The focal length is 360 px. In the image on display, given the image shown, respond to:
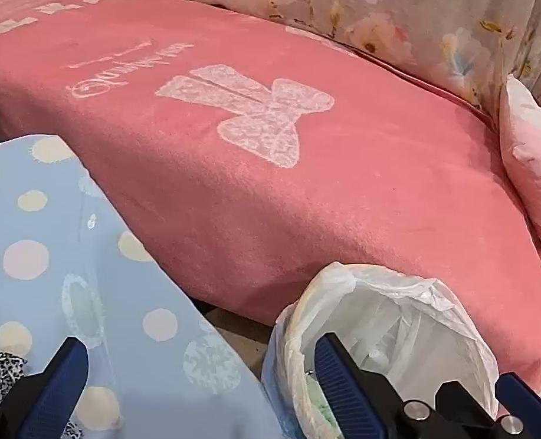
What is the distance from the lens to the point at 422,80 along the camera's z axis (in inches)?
34.35

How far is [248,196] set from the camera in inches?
15.99

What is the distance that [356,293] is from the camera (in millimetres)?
374

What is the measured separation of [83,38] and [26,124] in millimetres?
212

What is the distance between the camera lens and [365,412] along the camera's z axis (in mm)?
84

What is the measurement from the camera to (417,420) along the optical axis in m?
0.08

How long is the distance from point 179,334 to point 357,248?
216 mm

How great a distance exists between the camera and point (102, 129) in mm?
417

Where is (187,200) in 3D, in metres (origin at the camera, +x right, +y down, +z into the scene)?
(-0.100, -0.024, 0.434)

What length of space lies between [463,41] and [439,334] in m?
0.76

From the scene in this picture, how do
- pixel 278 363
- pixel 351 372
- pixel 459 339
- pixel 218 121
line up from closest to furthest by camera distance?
pixel 351 372 < pixel 278 363 < pixel 459 339 < pixel 218 121

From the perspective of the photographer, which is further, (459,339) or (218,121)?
(218,121)

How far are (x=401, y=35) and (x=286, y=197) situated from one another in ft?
2.29

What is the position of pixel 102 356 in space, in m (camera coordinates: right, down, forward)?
(-0.127, 0.107, 0.245)

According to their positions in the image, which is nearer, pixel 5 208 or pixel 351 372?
pixel 351 372

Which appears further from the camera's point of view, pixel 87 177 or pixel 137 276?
pixel 87 177

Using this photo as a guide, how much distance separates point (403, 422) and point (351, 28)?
0.98m

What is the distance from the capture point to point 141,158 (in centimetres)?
42.1

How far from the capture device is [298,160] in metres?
0.44

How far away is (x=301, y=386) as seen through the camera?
0.26m

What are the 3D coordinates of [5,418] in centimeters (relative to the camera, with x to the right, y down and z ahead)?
(-6.1, 4.8, 5.9)

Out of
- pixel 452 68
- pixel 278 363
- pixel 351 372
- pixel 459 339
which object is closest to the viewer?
pixel 351 372

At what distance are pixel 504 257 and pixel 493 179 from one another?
224 mm
